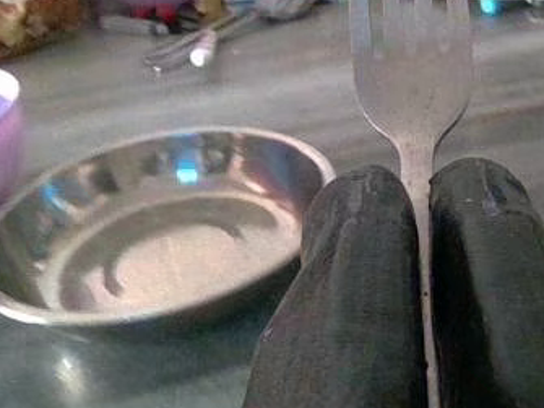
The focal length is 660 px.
Input: I want to know how far point (543,28) is from the camera.
Output: Roughly 49.2cm.
Input: Report the depth value at point (263,182).
Output: It's roughly 30.0cm from the lens.
Input: Say how far point (46,179) is from point (208,77).
Output: roughly 20.1cm
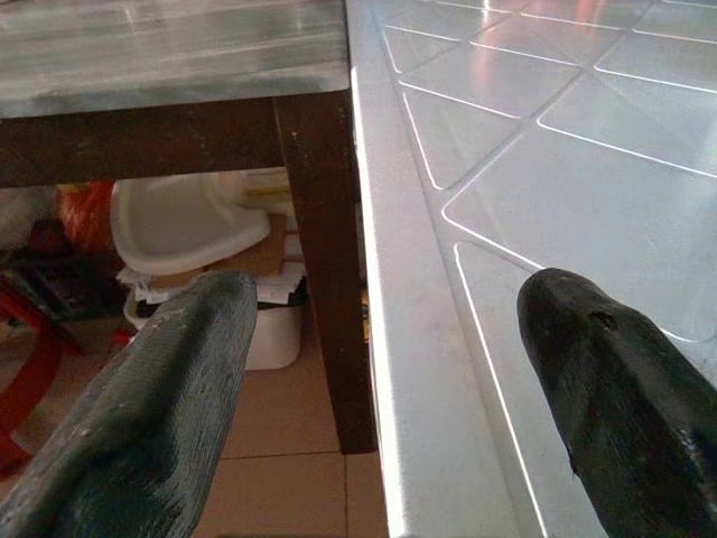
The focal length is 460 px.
Input: I want to know how far point (428,309) is from the camera.
Output: Roughly 14.7cm.
Input: Report the depth value at point (552,522).
Output: It's roughly 9.5cm from the lens.
Input: Say how far point (286,118) is from point (552,522).
Output: roughly 33.8cm
